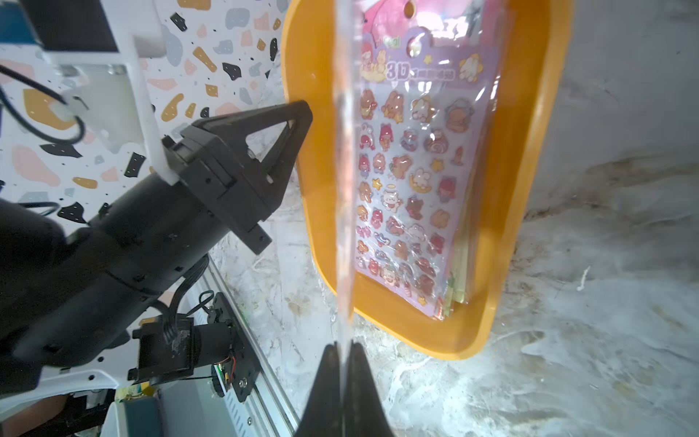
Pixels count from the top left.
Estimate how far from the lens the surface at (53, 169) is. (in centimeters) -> 46.1
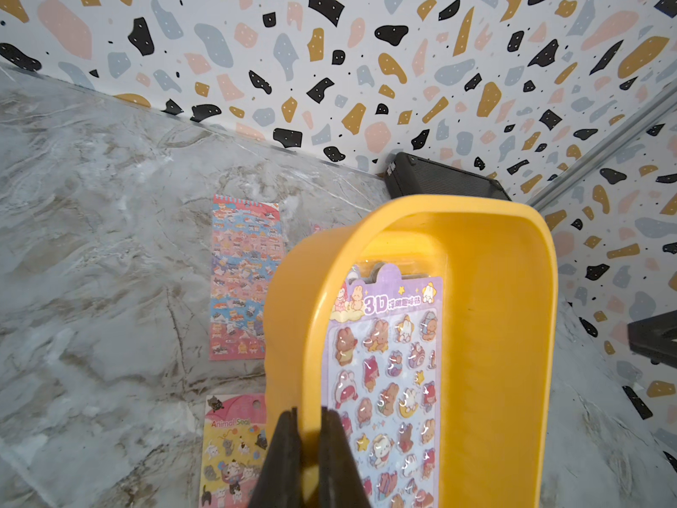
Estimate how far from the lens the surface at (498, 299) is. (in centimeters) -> 17.6
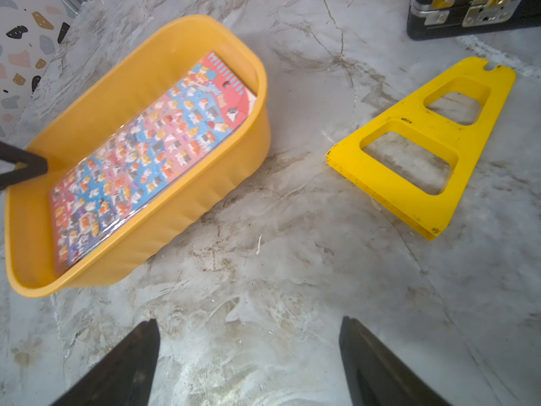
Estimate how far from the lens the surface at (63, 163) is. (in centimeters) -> 23.3
